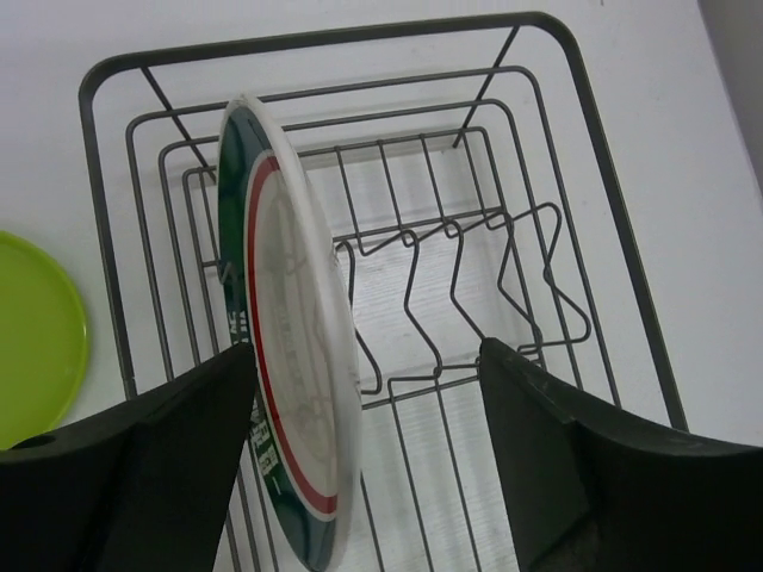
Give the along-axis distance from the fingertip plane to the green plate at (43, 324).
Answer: ~88 mm
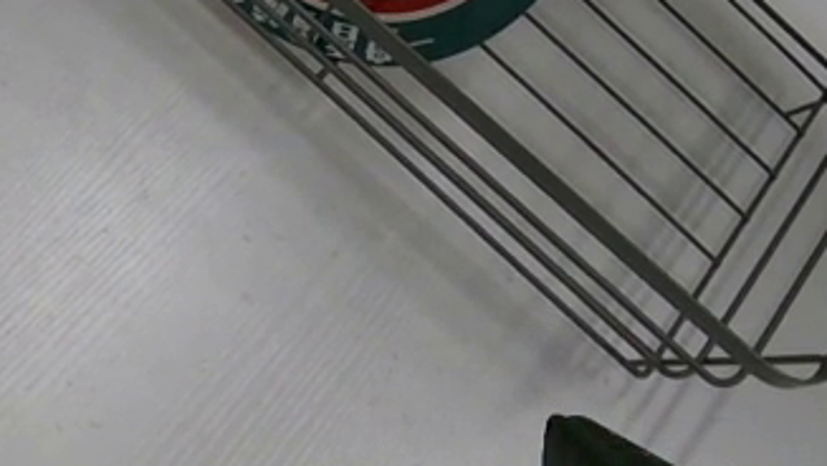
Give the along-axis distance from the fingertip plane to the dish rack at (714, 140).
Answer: ~295 mm
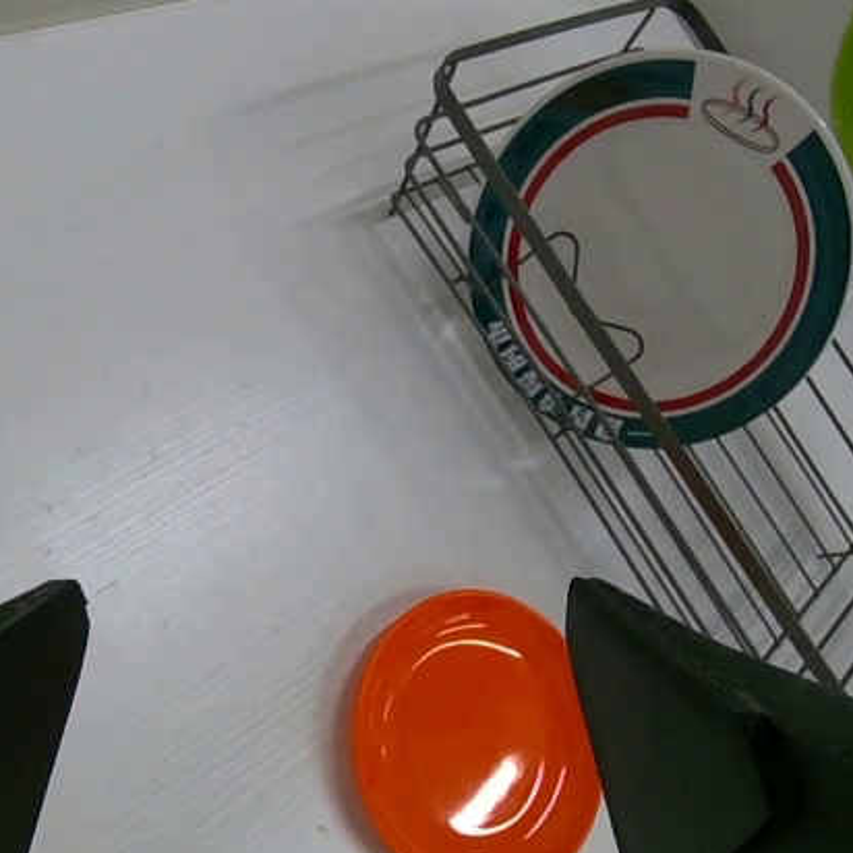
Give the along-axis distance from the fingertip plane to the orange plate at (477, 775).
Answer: ~71 mm
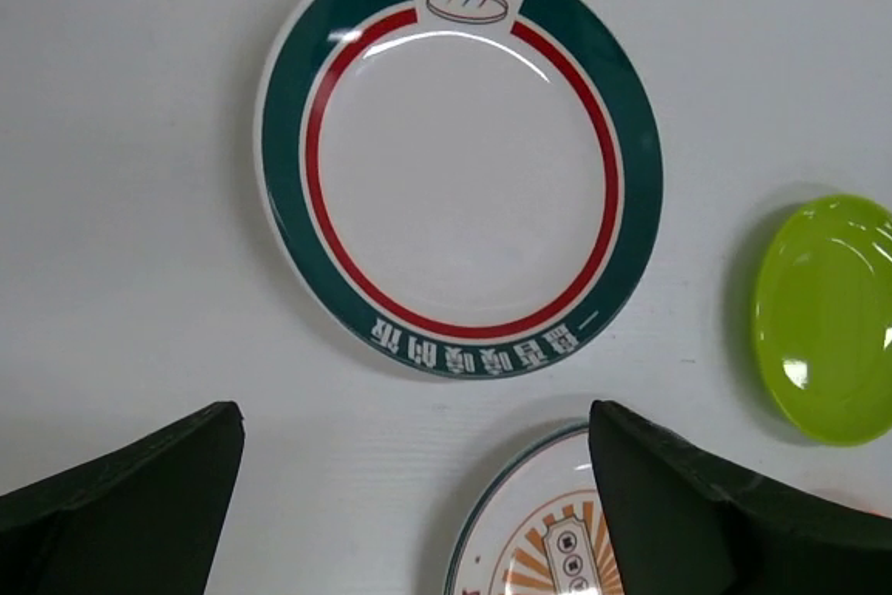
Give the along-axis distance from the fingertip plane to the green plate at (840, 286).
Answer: ~181 mm
